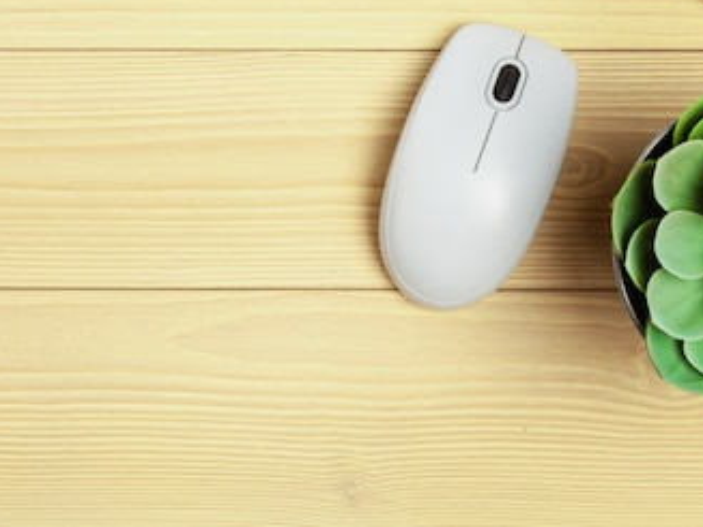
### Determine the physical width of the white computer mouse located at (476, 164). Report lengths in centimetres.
That'd be about 6.1 cm.

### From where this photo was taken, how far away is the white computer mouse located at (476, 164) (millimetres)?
Depth: 785 mm.

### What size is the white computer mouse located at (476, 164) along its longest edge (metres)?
I'd put the white computer mouse located at (476, 164) at 0.109 m.

